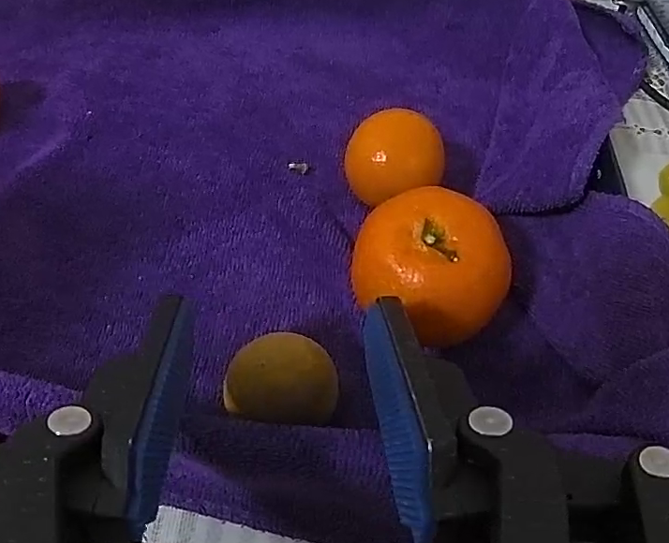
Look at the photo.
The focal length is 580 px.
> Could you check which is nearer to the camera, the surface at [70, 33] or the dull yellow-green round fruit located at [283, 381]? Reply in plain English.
The dull yellow-green round fruit located at [283, 381] is in front.
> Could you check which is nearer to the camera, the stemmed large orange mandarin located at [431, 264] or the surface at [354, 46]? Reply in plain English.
The stemmed large orange mandarin located at [431, 264] is in front.
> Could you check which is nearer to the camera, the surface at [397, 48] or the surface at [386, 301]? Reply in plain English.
The surface at [386, 301] is in front.
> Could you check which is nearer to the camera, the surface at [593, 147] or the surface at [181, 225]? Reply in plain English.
The surface at [593, 147] is in front.
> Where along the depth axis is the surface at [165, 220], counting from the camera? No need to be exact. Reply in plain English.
183 mm from the camera.
